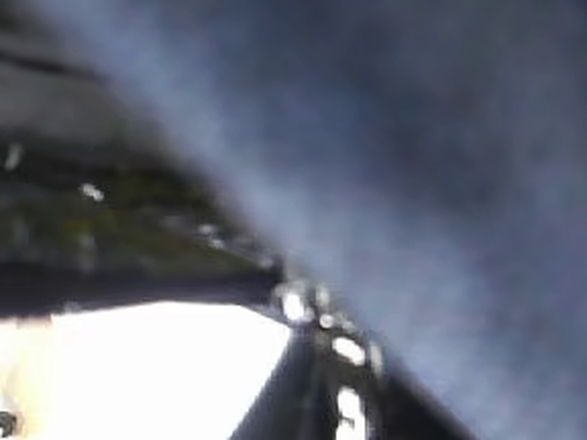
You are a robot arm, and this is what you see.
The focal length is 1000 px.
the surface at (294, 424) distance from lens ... 4 inches.
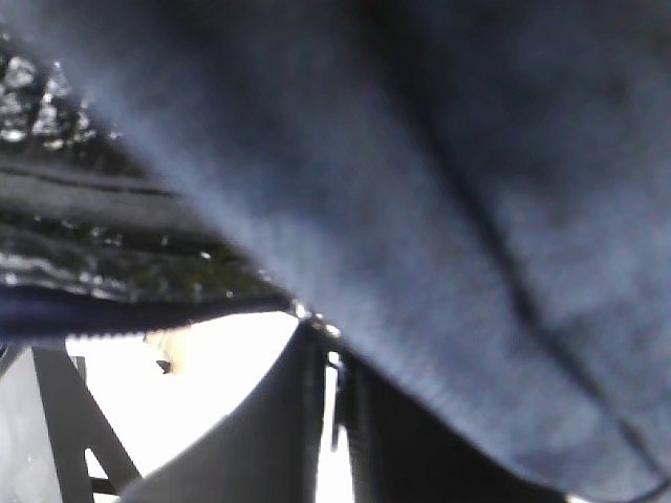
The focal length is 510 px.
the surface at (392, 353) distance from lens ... 3 inches.
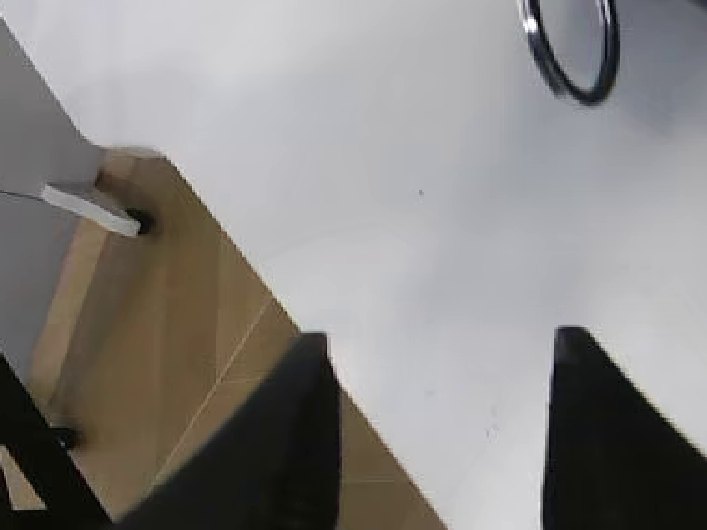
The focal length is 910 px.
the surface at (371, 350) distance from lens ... 11 inches.
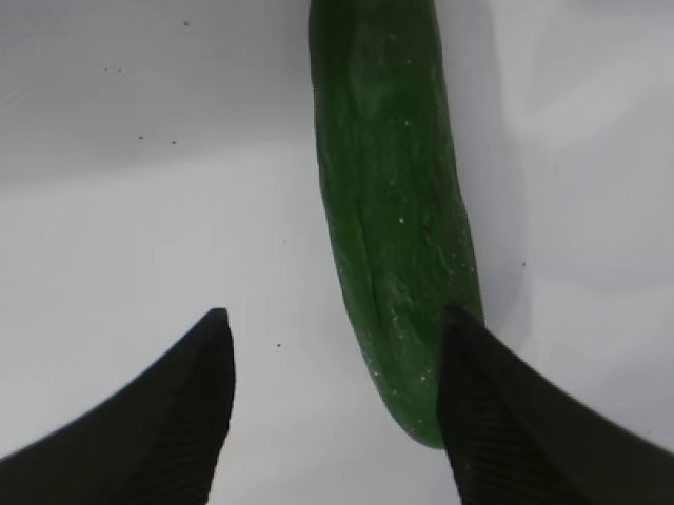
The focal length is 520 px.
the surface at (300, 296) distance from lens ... 9 inches.
